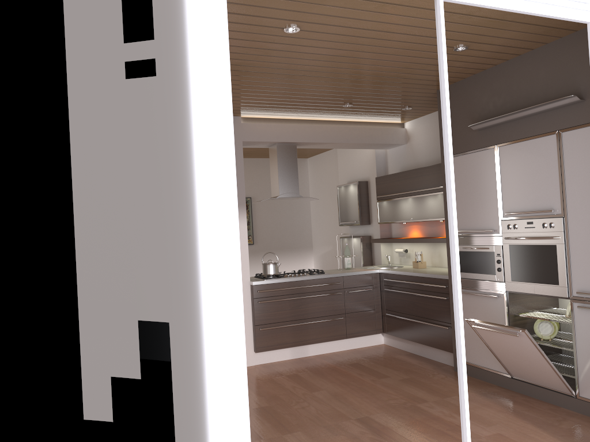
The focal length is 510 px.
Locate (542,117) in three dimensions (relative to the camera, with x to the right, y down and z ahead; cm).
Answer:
(186, -78, 384)

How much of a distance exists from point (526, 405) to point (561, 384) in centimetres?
32

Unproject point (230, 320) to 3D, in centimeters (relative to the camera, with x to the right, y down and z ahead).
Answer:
(-24, 37, 191)

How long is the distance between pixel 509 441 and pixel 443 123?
2.18m

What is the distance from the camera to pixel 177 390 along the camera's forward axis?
1.80 m

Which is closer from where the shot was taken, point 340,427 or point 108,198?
point 108,198

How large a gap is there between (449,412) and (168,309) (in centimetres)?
281

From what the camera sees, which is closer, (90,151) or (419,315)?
(90,151)

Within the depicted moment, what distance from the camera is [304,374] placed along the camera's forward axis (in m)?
5.04

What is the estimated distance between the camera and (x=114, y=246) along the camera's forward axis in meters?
1.73

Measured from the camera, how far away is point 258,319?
17.9ft

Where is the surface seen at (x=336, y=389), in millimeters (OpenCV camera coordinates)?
(364, 1494, 4515)

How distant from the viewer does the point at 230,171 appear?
1935mm

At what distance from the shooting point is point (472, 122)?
4.51 m

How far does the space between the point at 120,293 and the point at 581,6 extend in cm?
274

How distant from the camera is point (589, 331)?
3.58 metres

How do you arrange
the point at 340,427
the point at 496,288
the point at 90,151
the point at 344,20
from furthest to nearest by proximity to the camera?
the point at 496,288 → the point at 340,427 → the point at 344,20 → the point at 90,151

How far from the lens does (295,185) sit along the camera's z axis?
5860 millimetres

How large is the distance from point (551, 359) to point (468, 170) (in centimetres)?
175

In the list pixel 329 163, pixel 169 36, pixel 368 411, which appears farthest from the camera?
pixel 329 163

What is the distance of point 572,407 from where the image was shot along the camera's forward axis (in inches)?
146

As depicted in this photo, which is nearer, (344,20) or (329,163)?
(344,20)

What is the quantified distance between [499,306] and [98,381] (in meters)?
3.56
